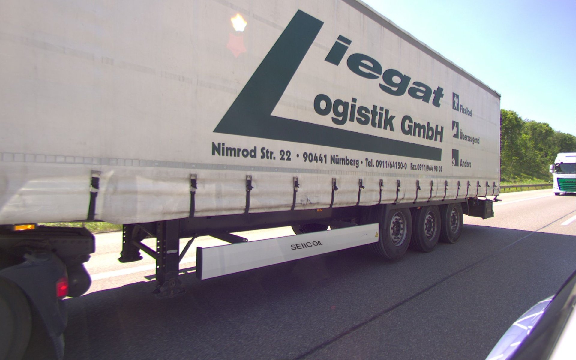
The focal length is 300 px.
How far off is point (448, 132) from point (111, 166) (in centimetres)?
642

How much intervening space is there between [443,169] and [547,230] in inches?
195

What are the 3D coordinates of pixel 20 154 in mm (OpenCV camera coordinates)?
(-1648, -135, 1862)

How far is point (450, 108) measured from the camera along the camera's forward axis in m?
6.50

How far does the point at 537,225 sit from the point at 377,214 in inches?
306

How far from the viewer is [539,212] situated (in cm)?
1297

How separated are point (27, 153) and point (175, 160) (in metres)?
0.95

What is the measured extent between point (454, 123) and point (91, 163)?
6892 millimetres

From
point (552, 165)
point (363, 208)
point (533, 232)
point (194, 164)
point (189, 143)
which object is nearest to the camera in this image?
point (194, 164)

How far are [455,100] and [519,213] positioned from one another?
372 inches

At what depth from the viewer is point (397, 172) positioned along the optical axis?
16.5 ft

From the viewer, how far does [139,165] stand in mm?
2376

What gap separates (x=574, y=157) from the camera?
88.8 ft

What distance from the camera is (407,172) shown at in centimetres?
517

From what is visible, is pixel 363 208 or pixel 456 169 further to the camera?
pixel 456 169

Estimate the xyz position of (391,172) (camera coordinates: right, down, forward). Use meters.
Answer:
(1.78, -0.07, 4.94)

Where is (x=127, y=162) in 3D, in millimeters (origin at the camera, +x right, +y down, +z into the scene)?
(-1189, -101, 2261)

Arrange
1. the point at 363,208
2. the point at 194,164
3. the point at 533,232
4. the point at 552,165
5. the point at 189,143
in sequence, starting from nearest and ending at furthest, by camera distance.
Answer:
the point at 194,164
the point at 189,143
the point at 363,208
the point at 533,232
the point at 552,165

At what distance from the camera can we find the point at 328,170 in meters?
3.82

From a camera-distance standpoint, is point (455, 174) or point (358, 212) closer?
point (358, 212)

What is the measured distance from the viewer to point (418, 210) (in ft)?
19.9

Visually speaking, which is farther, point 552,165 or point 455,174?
point 552,165

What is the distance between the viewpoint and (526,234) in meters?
7.90
